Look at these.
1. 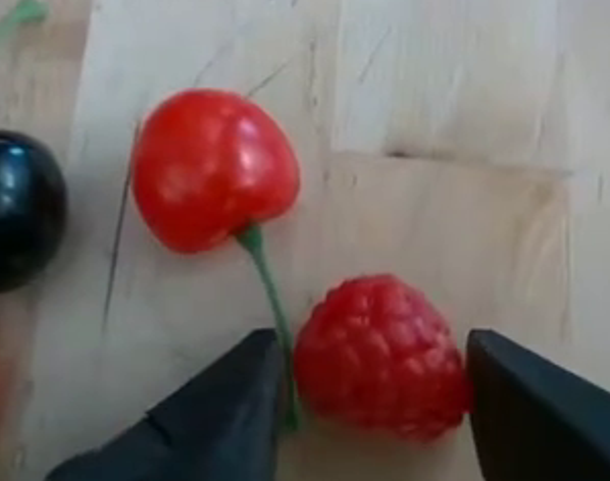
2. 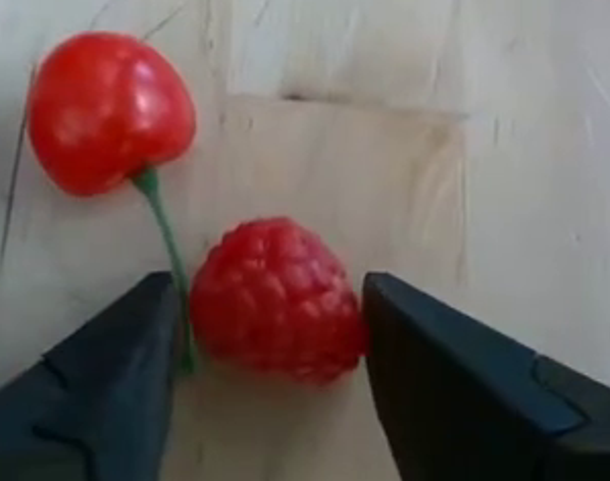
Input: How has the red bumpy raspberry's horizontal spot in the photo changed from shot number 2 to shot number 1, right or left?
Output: right
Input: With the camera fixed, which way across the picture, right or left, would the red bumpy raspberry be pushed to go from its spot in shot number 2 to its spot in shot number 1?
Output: right
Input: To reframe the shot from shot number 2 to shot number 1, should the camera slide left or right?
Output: left
